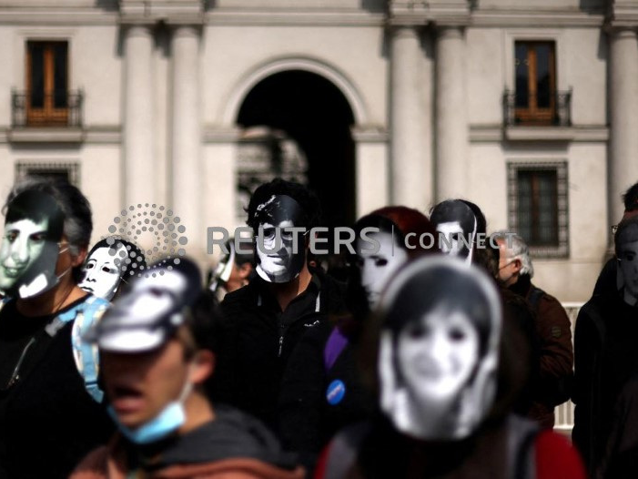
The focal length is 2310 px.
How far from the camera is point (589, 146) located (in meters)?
52.3

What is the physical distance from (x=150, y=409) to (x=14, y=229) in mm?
2865

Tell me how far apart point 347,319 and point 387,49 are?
42.8 metres

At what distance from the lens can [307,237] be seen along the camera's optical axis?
11633mm

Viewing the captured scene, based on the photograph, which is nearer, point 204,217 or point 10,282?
point 10,282

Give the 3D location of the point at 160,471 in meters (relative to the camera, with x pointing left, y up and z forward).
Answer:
(0.40, -0.59, 5.84)

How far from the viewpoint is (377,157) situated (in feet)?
168

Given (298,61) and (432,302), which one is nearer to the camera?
(432,302)

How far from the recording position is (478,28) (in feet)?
168

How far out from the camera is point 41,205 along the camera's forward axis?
8.58 metres

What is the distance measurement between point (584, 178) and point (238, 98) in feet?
26.7

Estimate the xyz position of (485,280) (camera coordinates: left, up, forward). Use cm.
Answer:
(-38, -9, 532)

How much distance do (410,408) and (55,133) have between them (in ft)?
149

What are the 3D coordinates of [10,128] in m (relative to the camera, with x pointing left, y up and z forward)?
(6.68, 2.39, 49.98)

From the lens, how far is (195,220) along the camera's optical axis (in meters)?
49.2

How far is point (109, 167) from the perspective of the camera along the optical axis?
50.5 m

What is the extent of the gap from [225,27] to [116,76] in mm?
2589

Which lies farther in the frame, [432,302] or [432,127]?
[432,127]

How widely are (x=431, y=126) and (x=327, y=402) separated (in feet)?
140

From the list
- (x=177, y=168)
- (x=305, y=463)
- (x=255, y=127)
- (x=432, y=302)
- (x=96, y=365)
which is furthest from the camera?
(x=255, y=127)

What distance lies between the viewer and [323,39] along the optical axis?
51063 millimetres

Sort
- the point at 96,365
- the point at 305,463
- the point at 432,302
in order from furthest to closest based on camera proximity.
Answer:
the point at 96,365
the point at 305,463
the point at 432,302

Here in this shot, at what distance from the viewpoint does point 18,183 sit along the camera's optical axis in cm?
905
